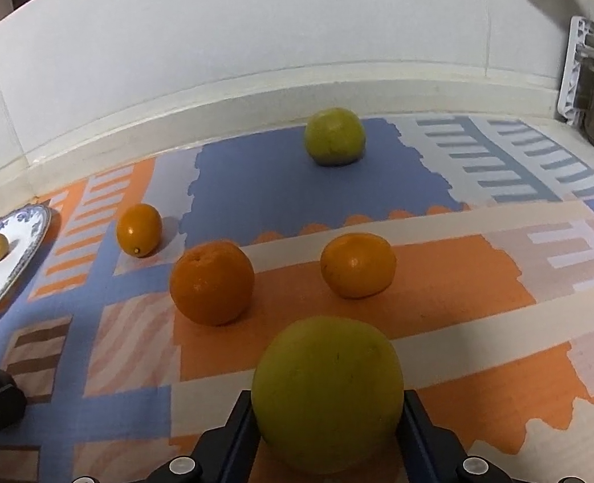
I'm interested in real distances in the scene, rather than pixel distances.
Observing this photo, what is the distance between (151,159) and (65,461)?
0.979 ft

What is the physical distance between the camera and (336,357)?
0.086 meters

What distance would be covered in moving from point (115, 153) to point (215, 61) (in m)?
0.148

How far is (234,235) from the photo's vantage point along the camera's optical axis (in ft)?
0.721

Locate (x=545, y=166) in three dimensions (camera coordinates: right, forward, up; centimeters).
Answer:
(22.5, 26.3, 8.0)

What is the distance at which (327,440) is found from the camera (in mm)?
80

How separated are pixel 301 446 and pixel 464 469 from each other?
43mm

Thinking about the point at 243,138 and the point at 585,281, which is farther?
the point at 243,138

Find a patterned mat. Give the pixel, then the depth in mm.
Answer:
(436, 276), 171 mm

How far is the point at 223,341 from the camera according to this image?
15.5cm

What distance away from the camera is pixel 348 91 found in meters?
0.359

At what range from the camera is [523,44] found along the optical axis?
1.107ft

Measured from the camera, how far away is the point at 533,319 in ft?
0.461

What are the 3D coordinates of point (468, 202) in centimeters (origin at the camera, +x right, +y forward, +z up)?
(11.7, 22.3, 3.1)

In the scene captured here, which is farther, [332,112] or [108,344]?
[332,112]

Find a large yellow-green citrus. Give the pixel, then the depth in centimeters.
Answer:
(327,394), 8.1 centimeters

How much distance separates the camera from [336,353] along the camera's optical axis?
87 mm

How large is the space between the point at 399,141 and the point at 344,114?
0.075 metres

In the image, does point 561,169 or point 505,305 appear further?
point 561,169
